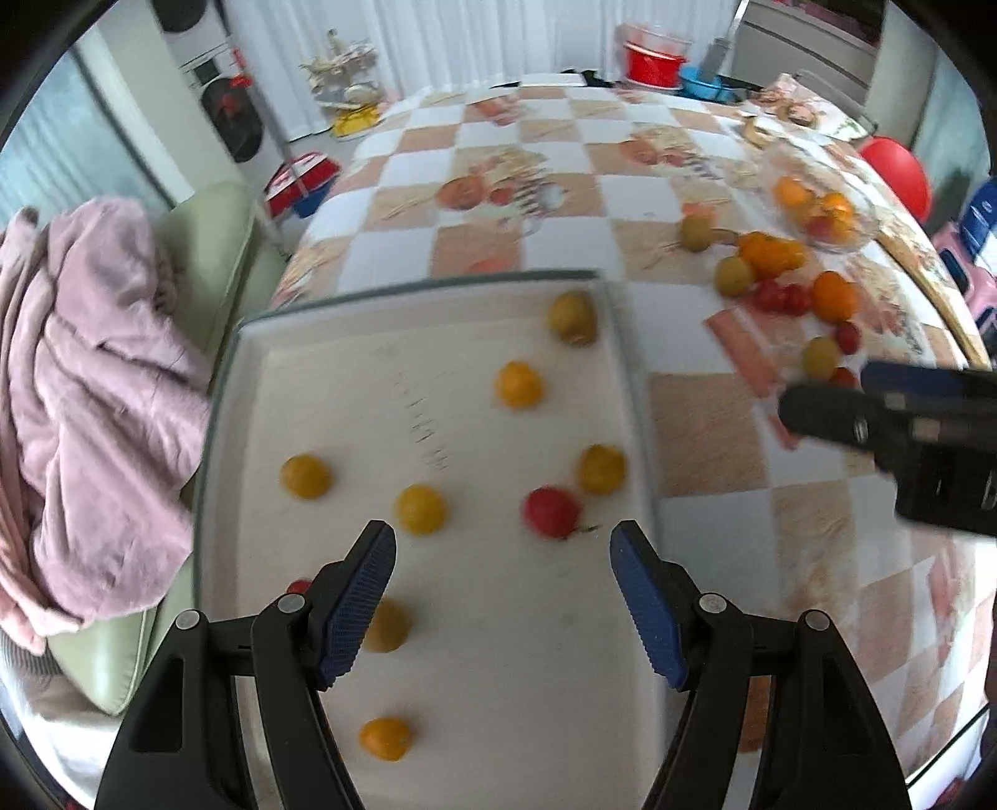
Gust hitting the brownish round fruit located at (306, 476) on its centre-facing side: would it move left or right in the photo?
left
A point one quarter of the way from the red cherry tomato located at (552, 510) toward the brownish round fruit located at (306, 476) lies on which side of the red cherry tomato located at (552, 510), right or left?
left
